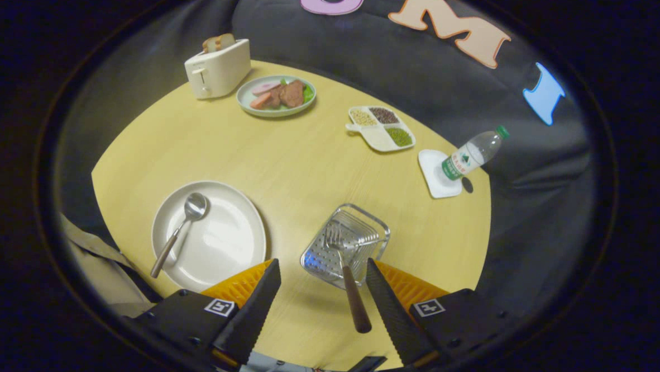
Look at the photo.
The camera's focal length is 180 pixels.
Input: Calculate the distance from the spot at pixel (457, 248) to the counter seen at (282, 162). I need it in meters.
Output: 0.424 m
Input: what's the real distance the spot at pixel (225, 240) to the spot at pixel (325, 177)
I need it in meters.
Output: 0.212 m
Input: How far from the camera would you say the counter seen at (282, 162) is in meters?
Output: 0.332 m
Input: In terms of distance from the camera, does the spot at pixel (325, 177) exceed the spot at pixel (267, 286)? Reply YES or NO.
Output: YES
Input: Compared with the spot at pixel (412, 302), is the spot at pixel (443, 221) closer to the camera? Reply YES or NO.
Output: NO
Input: How much more distant from the viewpoint is the spot at pixel (457, 248) than the spot at pixel (225, 240) in meters?
Output: 0.069 m
Input: Camera distance of the spot at pixel (438, 187) in meters?
Output: 0.365 m
Input: Measure the spot at pixel (412, 302) to the spot at pixel (438, 187), straight line. I need it in meters.
Output: 0.361 m
